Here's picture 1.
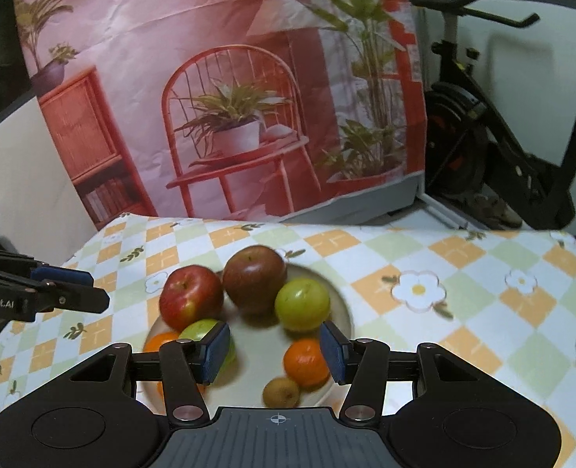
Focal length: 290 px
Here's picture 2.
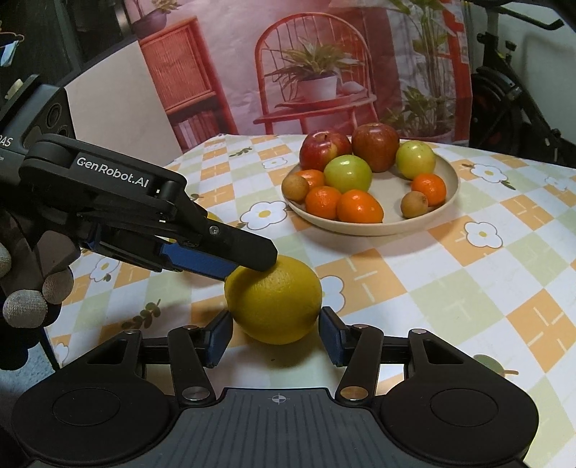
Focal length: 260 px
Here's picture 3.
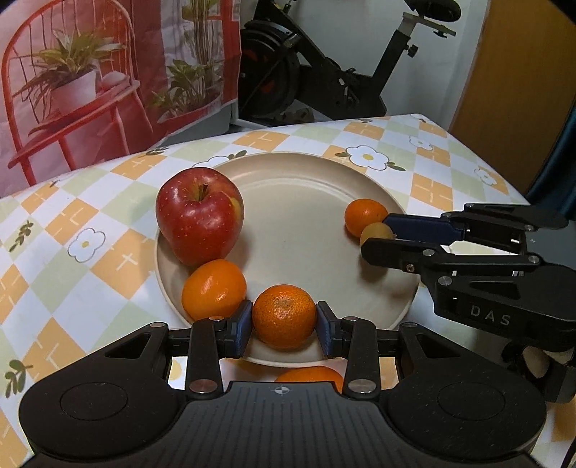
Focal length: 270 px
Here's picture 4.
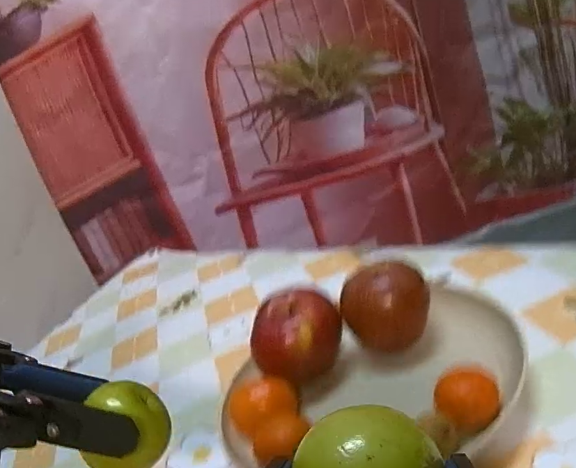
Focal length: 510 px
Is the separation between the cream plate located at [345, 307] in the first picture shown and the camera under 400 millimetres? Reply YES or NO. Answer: YES
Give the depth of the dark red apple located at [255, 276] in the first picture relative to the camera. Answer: Somewhere near 254 millimetres.
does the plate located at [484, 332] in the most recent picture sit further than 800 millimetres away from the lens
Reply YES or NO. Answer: NO
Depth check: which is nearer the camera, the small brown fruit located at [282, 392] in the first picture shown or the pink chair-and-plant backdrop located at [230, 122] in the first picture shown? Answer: The small brown fruit is closer to the camera.
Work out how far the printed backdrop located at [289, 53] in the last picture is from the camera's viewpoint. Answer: Close to 909 millimetres.
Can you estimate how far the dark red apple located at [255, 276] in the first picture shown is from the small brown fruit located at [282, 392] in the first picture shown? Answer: 105 millimetres or so.
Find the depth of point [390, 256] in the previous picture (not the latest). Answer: Point [390, 256] in the previous picture (not the latest) sits about 157 millimetres away.
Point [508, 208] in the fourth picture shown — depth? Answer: I'd say 1072 millimetres.
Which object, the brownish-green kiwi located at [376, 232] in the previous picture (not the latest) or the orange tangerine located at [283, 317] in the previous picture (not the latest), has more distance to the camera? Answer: The brownish-green kiwi is more distant.
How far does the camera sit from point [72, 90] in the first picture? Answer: That's 582 millimetres.
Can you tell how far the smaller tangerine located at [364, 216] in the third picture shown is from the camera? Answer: Somewhere near 200 millimetres.
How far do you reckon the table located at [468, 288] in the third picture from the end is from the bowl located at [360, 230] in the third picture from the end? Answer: Roughly 100 millimetres.
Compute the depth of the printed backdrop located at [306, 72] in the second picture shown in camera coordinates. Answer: I'd say 759 millimetres.
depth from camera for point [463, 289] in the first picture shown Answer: 253 millimetres from the camera.
